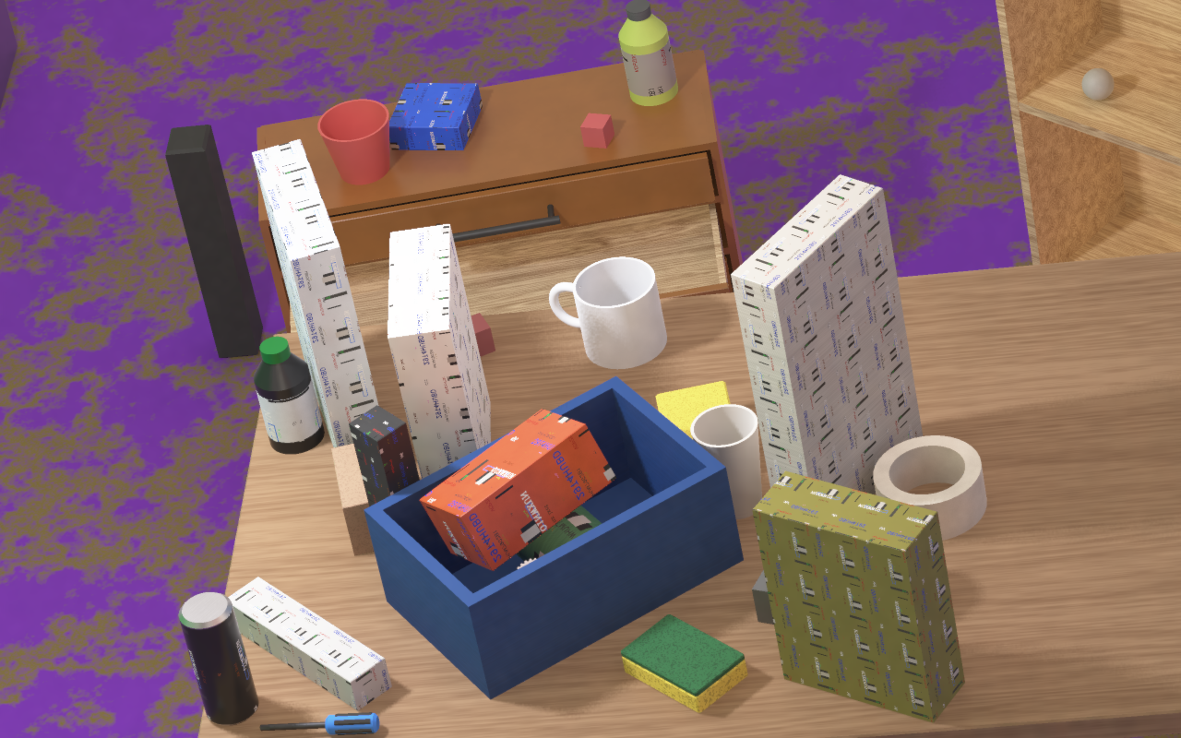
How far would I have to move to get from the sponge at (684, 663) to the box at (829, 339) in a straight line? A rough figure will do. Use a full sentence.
The sponge at (684, 663) and the box at (829, 339) are 35 centimetres apart.
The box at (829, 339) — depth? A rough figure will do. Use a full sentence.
Seen from the camera, the box at (829, 339) lies at a depth of 495 centimetres.
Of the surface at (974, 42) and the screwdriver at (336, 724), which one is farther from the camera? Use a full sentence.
Of the screwdriver at (336, 724) and the surface at (974, 42), the one sitting further away is the surface at (974, 42).
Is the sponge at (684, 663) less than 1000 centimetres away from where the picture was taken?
Yes.
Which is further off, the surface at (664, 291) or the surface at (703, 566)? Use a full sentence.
Comparing how far the surface at (664, 291) and the surface at (703, 566) are from the camera, the farther is the surface at (664, 291).
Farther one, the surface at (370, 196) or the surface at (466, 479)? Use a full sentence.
Of the surface at (370, 196) and the surface at (466, 479), the one with the larger depth is the surface at (370, 196).
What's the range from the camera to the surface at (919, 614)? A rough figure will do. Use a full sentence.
The camera sees the surface at (919, 614) at a depth of 474 centimetres.
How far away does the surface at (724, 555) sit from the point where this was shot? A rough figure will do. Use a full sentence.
The scene depth at the surface at (724, 555) is 503 centimetres.
